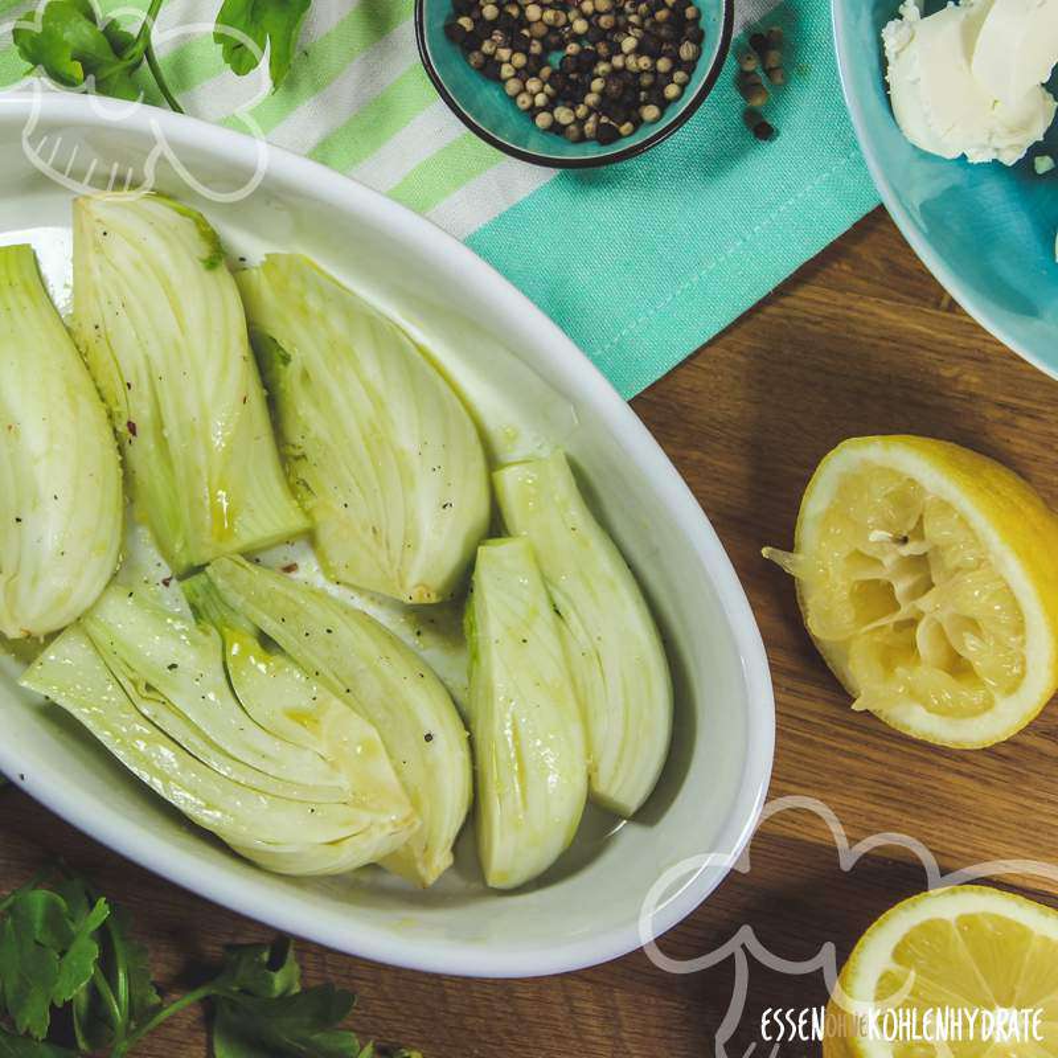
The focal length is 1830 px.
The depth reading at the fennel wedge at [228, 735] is 36 cm.
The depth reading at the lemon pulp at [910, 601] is 37 cm.
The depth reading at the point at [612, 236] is 38 cm.
